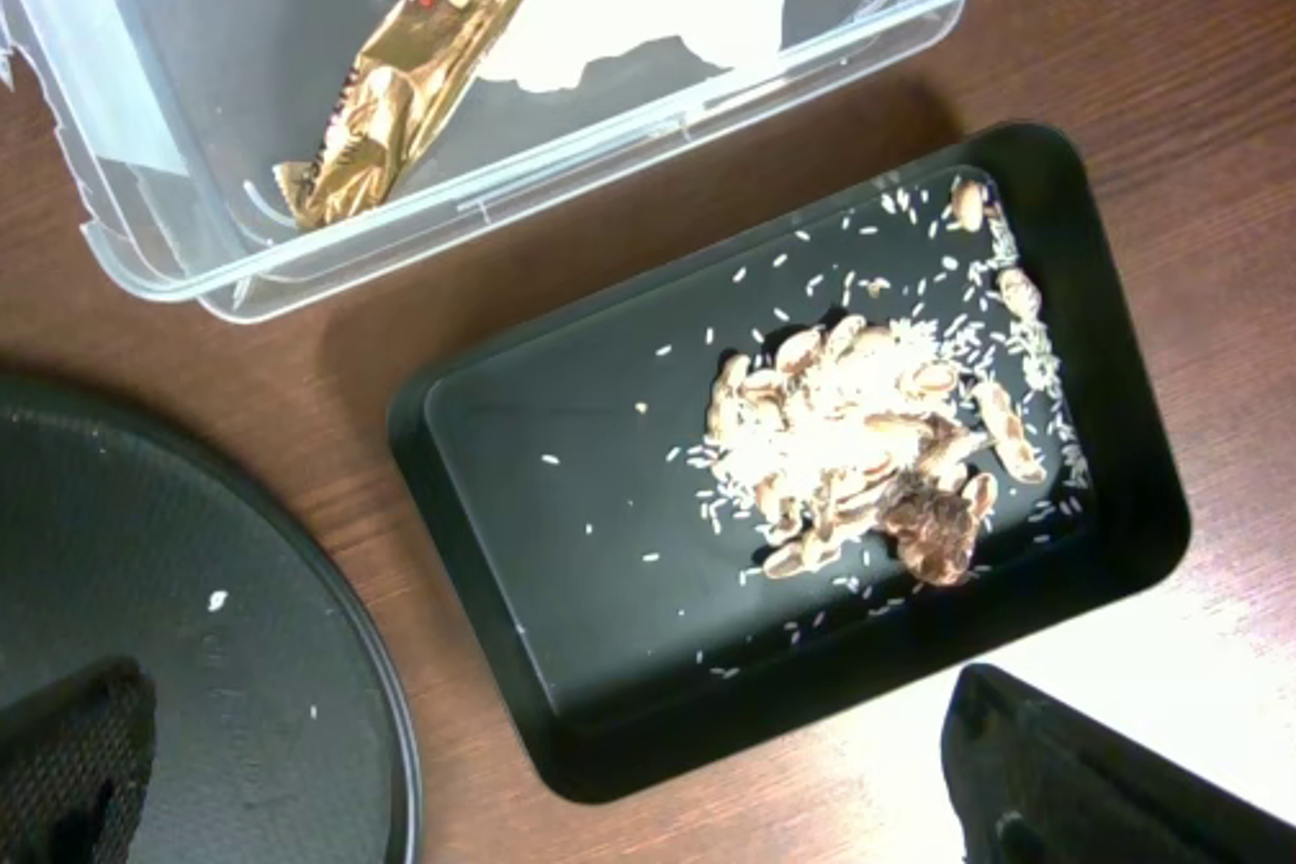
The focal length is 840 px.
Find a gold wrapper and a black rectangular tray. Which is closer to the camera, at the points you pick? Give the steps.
Gold wrapper: at (443, 24), depth ≈ 27.8 cm
Black rectangular tray: at (615, 631), depth ≈ 35.6 cm
Depths: 27.8 < 35.6
Closer: gold wrapper
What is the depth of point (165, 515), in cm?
34.5
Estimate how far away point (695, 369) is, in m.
0.342
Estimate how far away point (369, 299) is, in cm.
33.9
